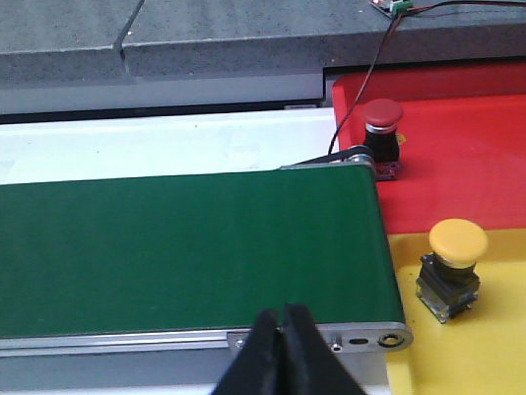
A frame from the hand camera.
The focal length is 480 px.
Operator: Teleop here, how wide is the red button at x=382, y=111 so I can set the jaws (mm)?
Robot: 35
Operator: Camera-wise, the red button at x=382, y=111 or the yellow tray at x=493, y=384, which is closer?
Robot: yellow tray
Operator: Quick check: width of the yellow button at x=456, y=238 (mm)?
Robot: 35
